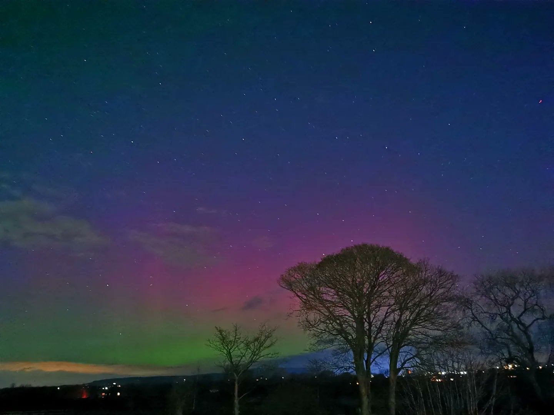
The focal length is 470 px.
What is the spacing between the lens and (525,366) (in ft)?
103

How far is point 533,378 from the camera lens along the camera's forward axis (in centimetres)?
2981

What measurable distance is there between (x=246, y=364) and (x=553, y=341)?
20302mm

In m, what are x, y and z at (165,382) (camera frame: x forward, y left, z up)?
(66.75, 16.02, -25.17)

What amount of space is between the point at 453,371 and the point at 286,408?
14461mm

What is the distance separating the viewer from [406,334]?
27891mm

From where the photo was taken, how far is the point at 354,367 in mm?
27969

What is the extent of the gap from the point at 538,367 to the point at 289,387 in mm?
16932

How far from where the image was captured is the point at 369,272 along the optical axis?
28219mm

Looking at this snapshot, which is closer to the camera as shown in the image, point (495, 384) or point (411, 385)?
point (495, 384)

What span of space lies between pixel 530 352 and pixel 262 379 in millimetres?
24003

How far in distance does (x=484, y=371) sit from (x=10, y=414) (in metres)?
32.8

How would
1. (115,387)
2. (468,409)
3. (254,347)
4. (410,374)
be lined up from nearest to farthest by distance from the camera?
1. (468,409)
2. (410,374)
3. (254,347)
4. (115,387)

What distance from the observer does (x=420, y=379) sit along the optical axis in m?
23.5

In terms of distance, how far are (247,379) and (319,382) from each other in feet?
26.7

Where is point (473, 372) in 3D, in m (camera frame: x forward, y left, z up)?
(18.72, -7.88, -6.64)

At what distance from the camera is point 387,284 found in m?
28.4

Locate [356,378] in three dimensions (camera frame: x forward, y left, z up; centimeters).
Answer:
(3331, -568, -1226)

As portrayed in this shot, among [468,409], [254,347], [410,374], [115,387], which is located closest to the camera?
[468,409]

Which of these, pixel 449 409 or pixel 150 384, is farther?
pixel 150 384

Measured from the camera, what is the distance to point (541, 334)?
3133 cm

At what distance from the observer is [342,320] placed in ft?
93.1

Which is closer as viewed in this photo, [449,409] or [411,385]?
[449,409]
